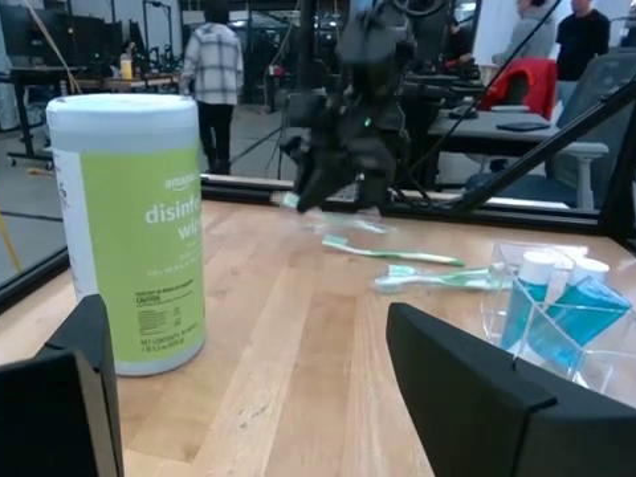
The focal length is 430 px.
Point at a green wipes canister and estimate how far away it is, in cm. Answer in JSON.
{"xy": [123, 134], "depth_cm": 27.1}
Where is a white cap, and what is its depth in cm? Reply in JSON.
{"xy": [537, 266], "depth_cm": 33.9}
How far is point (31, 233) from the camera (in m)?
2.784
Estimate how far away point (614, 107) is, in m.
0.598
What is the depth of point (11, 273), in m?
2.281
